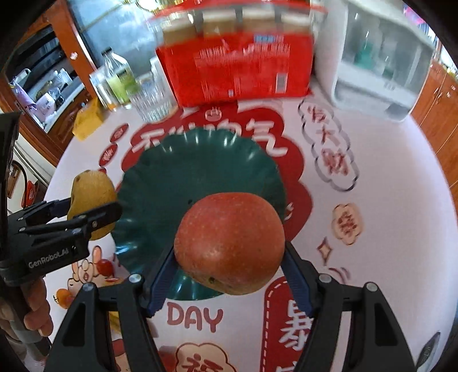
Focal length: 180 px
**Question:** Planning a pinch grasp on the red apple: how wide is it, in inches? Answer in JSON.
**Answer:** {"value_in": 2.5}

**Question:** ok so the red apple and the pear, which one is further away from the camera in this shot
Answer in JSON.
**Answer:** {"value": "pear"}

